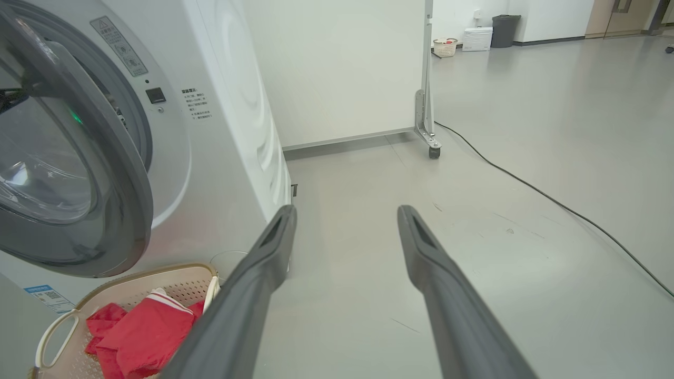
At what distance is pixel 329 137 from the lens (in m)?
1.061

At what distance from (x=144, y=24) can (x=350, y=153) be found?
2.886 ft

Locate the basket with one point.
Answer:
[131, 277]

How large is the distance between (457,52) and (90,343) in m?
3.356

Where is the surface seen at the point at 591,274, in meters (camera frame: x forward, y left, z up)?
(0.549, -0.559, -0.147)

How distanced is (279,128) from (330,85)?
0.254m

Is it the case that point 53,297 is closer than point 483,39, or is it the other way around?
point 53,297

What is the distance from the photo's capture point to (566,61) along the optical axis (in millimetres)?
1943

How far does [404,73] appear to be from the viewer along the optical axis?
93.8 cm

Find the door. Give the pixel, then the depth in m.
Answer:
(124, 210), 0.298 m

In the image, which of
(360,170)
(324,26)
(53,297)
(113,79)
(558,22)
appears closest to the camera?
(113,79)

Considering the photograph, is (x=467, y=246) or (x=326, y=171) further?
(x=326, y=171)

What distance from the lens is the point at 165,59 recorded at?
1.087ft

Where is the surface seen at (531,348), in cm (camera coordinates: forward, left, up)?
(45.1, -34.9, -25.3)

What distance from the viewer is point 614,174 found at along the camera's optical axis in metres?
0.806

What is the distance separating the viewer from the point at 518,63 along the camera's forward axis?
2.036m

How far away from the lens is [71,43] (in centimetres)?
31.1

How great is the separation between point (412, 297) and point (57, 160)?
710 mm

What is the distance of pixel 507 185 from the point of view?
32.83 inches

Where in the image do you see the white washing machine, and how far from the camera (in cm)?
[231,132], 40.3 cm
